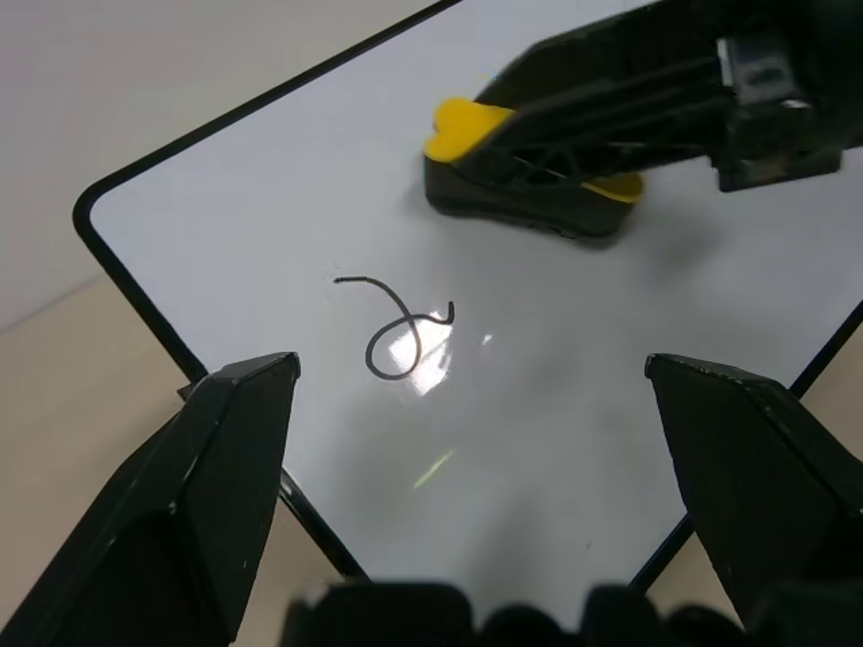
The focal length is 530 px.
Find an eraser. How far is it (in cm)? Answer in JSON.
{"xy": [464, 127], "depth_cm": 16.7}
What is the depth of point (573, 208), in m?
0.167
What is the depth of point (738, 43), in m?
0.116
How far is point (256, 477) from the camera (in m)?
0.081
